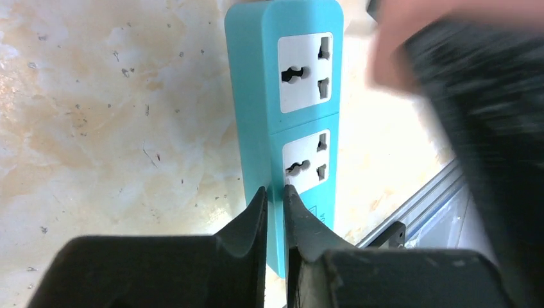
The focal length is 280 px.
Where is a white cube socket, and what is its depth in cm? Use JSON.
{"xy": [305, 51], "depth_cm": 12.8}
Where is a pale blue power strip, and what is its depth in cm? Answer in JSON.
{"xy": [261, 22], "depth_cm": 11.2}
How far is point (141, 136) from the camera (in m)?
0.126
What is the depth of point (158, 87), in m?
0.123
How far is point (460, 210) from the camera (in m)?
0.457
